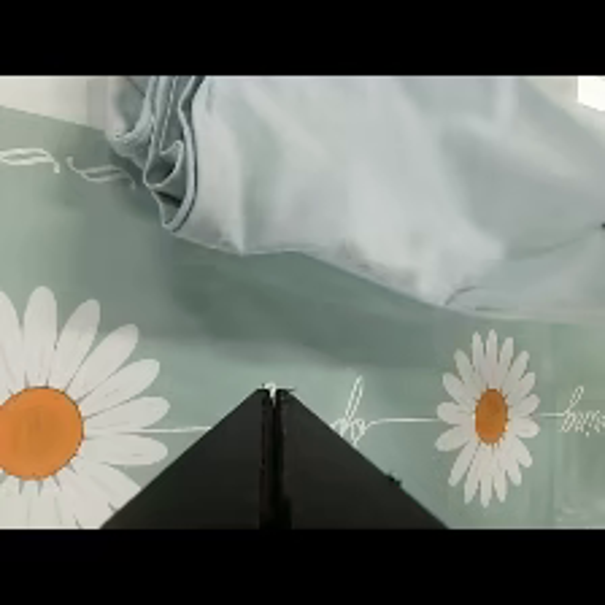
**Question:** What depth would a depth sensor at the camera report for point (60, 333)? Roughly is fine.
**Answer:** 28 centimetres

**Question:** How far from the camera would you say point (449, 352) is? Roughly is fine.
**Answer:** 43 centimetres

**Question:** What's the depth to point (530, 430)? Roughly is fine.
**Answer:** 48 centimetres

**Question:** depth of point (390, 303)
Roughly is fine.
**Answer:** 39 centimetres

**Question:** Estimate, in the real 3D scene, the distance from point (163, 239) to point (390, 303). Roughly is fine.
**Answer:** 15 centimetres

